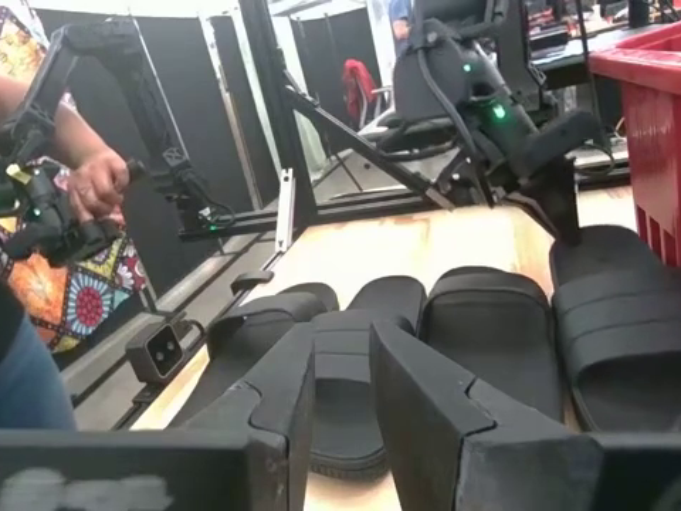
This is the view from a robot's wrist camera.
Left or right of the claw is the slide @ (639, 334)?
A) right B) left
A)
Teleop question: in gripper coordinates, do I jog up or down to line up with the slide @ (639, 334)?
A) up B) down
B)
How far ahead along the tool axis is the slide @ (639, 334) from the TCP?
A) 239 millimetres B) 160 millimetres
B)
